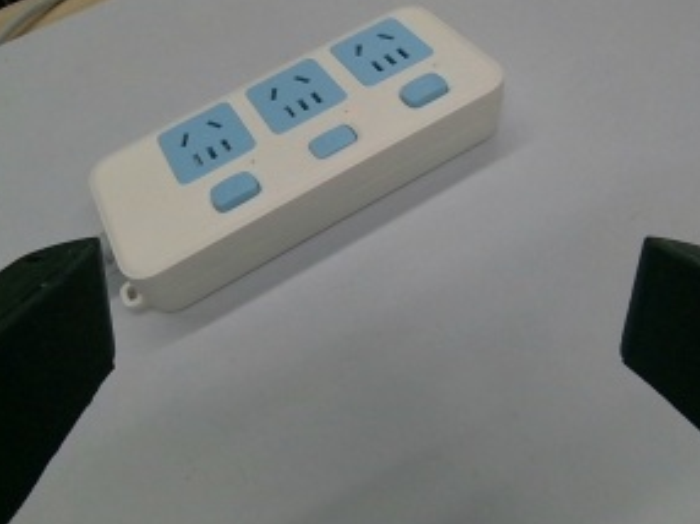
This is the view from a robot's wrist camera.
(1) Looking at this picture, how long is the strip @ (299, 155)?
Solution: It comes to about 6.4 inches.
